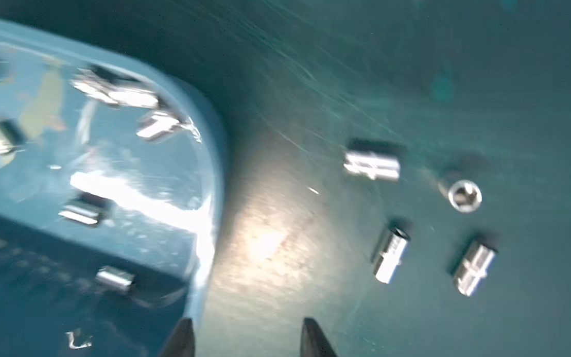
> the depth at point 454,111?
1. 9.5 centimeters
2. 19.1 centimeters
2.
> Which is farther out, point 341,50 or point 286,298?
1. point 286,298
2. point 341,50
1.
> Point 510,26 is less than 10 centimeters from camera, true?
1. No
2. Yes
1.
